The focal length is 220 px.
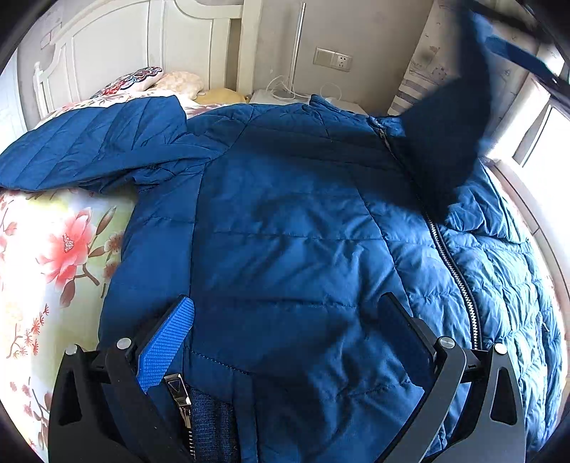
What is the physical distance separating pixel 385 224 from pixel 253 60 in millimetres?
941

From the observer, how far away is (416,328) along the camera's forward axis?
2.86 inches

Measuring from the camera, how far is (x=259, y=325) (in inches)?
4.02

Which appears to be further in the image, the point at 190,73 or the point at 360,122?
the point at 190,73

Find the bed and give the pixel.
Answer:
(53,249)

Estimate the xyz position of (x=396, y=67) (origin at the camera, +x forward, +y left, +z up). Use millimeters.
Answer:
(727, -531, 808)

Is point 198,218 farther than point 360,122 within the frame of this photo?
No

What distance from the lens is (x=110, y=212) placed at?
6.00 inches

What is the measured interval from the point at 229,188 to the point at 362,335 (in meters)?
0.135

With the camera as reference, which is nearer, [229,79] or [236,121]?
[236,121]

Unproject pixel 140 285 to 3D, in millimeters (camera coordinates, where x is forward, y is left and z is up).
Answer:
(102, 82, -28)

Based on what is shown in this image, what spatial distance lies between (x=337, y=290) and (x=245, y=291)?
1.97 inches

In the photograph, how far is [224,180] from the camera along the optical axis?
0.166 metres

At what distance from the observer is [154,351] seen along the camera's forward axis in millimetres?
65

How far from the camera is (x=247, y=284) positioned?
11.5 cm

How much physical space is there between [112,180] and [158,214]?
2.79 inches

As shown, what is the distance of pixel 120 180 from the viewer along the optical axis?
140 mm

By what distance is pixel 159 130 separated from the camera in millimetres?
170
